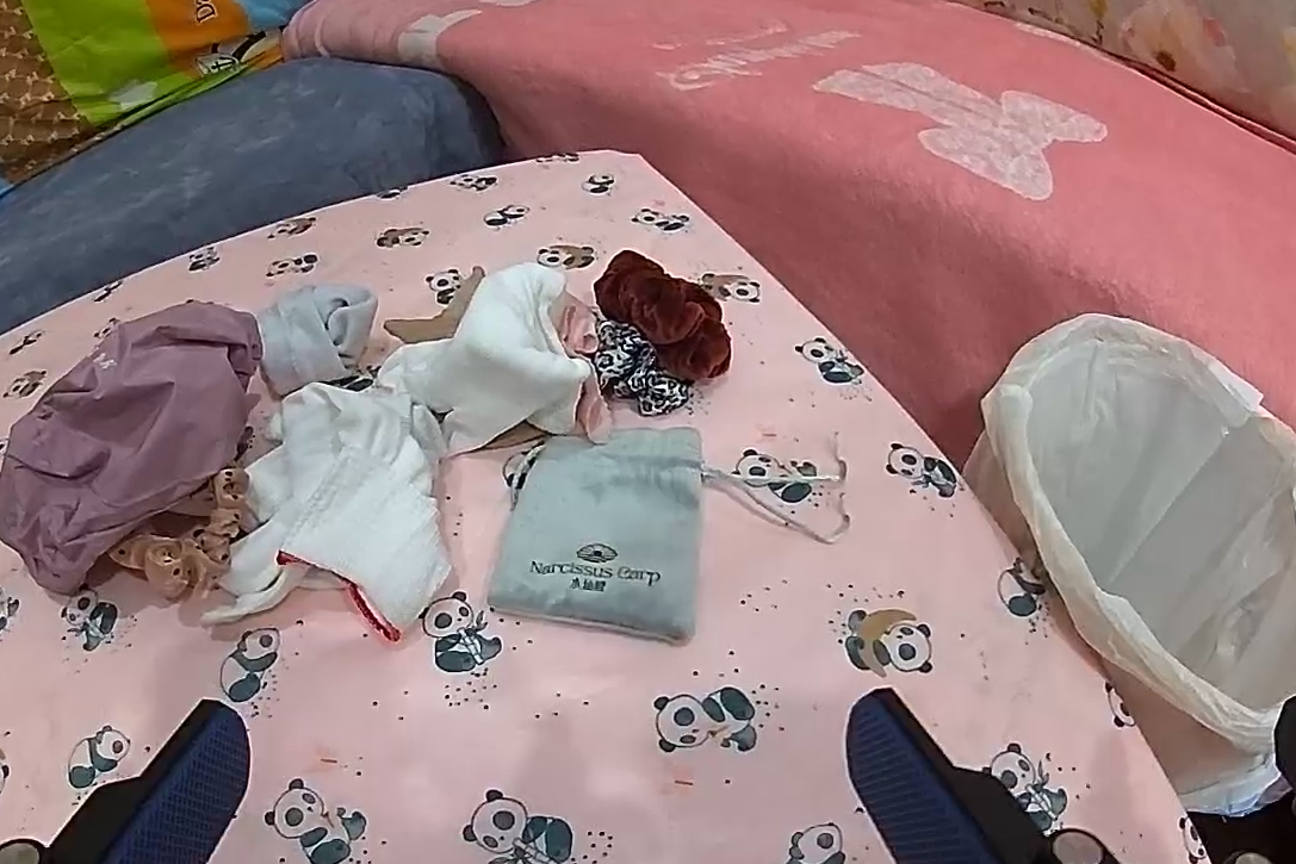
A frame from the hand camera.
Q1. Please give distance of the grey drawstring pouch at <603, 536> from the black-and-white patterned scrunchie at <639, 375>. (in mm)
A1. about 83 millimetres

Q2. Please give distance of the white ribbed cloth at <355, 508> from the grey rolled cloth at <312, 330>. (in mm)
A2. about 126 millimetres

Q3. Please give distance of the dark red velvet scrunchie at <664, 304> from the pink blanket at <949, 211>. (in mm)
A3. about 248 millimetres

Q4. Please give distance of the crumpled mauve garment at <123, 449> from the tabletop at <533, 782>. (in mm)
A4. about 194 millimetres

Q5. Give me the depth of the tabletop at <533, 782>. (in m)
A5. about 0.227 metres

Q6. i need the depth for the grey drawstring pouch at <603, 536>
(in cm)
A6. about 28.0 centimetres

